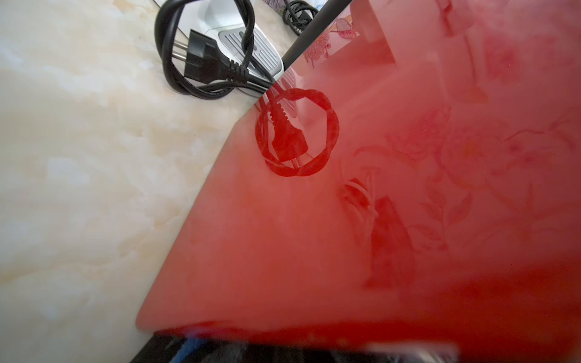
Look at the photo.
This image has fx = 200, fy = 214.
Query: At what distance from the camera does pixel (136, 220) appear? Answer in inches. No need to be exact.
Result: 5 inches
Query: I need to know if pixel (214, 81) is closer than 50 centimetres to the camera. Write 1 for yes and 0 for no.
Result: 1
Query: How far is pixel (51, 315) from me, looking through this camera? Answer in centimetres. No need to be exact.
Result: 9 centimetres
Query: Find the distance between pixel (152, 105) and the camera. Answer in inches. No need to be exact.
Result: 6 inches
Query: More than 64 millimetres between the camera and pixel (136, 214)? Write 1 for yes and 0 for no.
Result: 1
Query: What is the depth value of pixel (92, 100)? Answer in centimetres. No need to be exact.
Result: 14 centimetres
